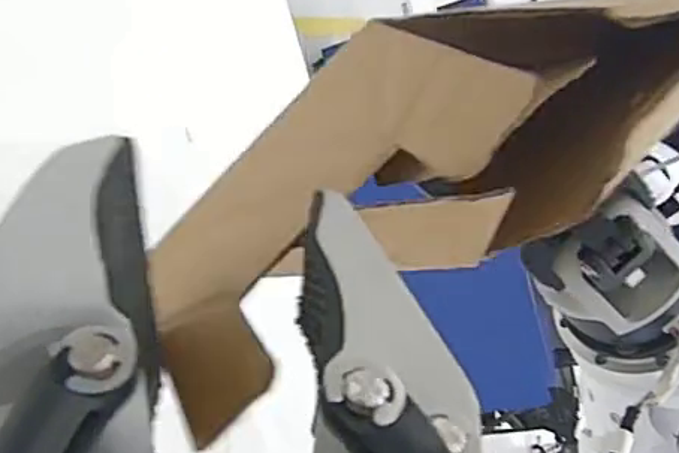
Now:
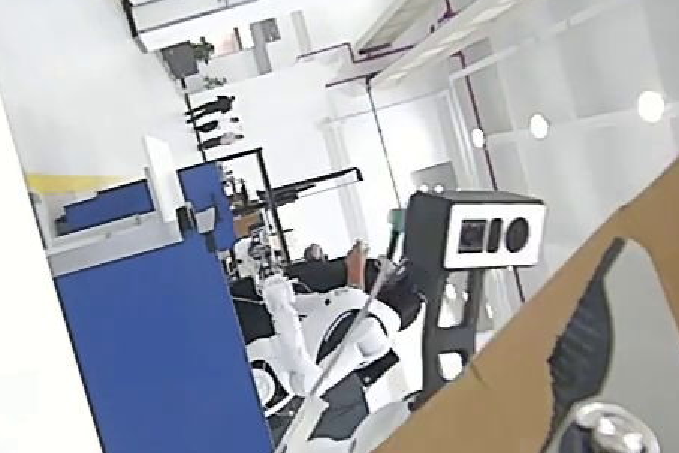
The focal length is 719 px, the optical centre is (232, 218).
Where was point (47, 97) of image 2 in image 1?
out of view
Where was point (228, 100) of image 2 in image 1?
out of view
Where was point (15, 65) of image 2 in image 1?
out of view
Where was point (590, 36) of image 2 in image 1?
out of view
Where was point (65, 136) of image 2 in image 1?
out of view
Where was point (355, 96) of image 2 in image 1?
out of view
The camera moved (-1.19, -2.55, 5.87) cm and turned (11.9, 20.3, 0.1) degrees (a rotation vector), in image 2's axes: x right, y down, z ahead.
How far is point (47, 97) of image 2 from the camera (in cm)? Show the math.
In image 1: out of view, so can't triangulate
Estimated depth ~ 366.3 cm
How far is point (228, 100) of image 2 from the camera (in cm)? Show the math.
In image 1: out of view, so can't triangulate
Estimated depth ~ 684.8 cm
